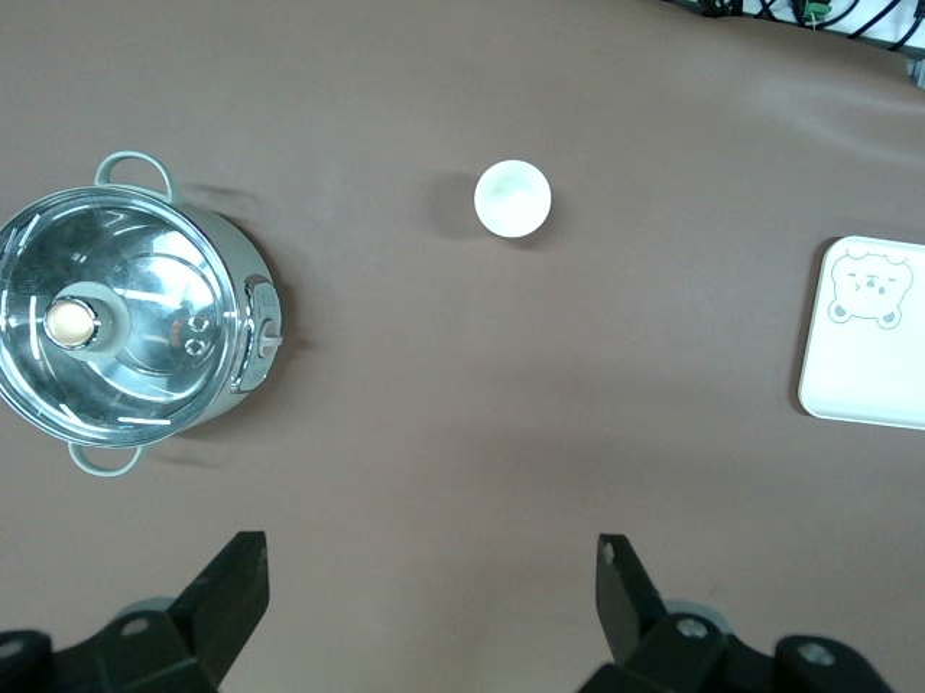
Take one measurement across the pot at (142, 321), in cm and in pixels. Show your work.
Physical span ~ 24.2 cm
Edge pixels: (50, 195), (192, 425)
Apparent span = sqrt((192 - 50)**2 + (425 - 195)**2) = 270 px
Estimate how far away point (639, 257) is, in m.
0.661
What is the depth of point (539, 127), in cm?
64.1
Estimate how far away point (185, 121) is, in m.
0.624
